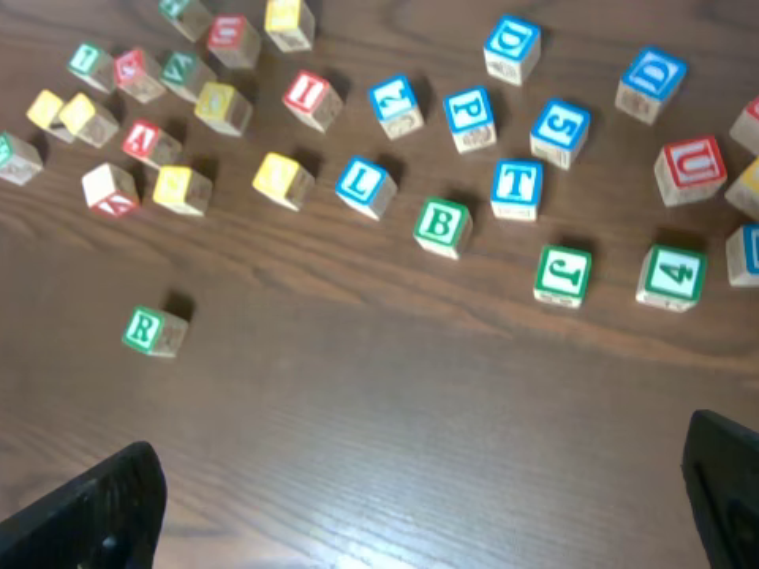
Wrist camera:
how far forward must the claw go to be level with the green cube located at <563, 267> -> 22.1 centimetres
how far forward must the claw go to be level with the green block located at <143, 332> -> 26.3 centimetres
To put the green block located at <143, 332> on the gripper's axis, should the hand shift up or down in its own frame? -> Down
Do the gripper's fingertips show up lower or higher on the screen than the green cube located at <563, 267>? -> Lower
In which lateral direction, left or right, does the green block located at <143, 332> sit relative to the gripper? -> Left
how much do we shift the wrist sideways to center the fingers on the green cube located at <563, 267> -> Right by 9.6 centimetres
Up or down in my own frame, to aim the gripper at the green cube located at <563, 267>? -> Down
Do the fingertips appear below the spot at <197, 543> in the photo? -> No
